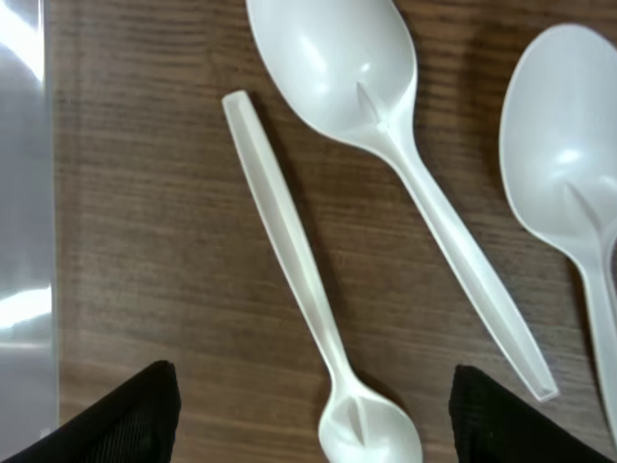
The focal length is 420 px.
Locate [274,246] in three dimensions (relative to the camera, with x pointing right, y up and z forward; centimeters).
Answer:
(-1.1, -0.5, 13.6)

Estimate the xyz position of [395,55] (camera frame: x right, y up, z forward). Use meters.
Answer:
(0.024, 0.048, 0.113)

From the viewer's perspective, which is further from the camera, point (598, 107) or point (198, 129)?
point (198, 129)

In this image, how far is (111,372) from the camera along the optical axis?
16.0 centimetres

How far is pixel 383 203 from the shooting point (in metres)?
0.13

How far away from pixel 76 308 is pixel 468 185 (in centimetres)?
14.1

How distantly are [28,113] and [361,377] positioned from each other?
5.51 inches

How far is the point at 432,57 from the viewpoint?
0.11 meters

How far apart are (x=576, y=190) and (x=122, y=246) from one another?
0.461 feet

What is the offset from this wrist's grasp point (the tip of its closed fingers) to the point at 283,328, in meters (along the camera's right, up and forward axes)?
(-0.010, 0.000, 0.052)

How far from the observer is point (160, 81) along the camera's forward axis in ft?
0.40

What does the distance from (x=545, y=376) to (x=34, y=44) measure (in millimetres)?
194

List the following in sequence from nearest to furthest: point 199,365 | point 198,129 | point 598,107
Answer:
point 598,107, point 198,129, point 199,365

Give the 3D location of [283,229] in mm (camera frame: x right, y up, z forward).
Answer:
(-8, 1, 134)

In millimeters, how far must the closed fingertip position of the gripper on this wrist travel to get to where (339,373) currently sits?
57

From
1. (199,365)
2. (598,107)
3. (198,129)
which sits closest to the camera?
(598,107)

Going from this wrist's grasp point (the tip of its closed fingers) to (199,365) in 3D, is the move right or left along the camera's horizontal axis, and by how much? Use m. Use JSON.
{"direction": "left", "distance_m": 0.041}

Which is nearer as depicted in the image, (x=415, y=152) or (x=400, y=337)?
(x=415, y=152)

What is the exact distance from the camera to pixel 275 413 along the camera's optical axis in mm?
159

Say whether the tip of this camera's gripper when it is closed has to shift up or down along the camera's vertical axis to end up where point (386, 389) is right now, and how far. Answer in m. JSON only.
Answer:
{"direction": "down", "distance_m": 0.023}

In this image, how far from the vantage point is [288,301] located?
0.468 ft

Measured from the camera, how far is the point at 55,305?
5.98 inches

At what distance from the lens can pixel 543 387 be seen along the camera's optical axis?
144 millimetres

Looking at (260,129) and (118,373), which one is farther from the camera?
(118,373)

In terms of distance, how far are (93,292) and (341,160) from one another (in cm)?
9.9

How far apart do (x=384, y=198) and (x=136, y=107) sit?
3.15 inches

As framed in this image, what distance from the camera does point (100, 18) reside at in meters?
0.12
